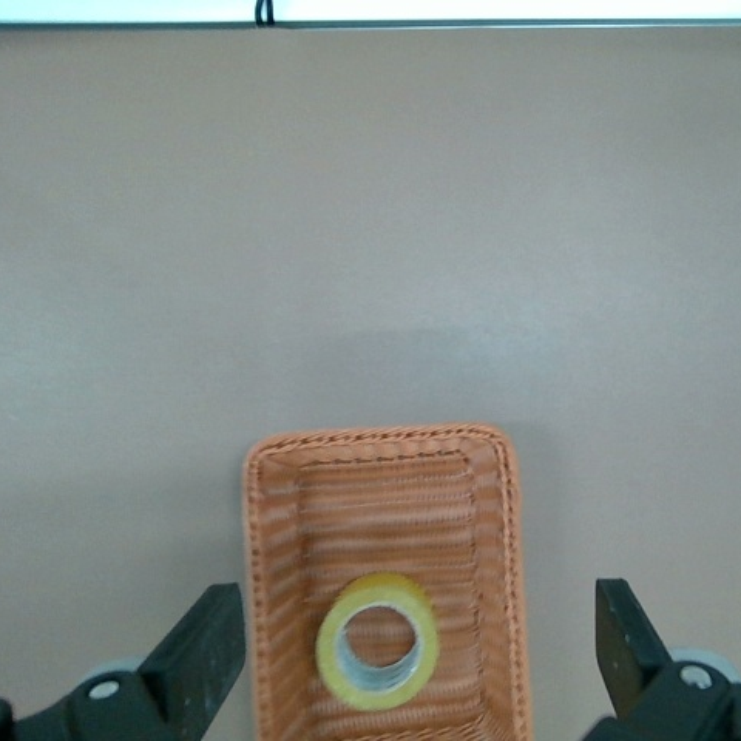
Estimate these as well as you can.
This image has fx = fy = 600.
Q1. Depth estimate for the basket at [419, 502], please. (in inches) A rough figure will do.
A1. Its depth is about 23 inches.

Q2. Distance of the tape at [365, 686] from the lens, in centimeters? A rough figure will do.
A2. I'd estimate 55 centimeters.

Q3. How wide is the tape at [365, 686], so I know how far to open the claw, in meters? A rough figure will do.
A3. About 0.11 meters, judging by the image.

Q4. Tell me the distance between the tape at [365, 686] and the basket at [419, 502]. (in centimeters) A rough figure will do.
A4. Approximately 17 centimeters.

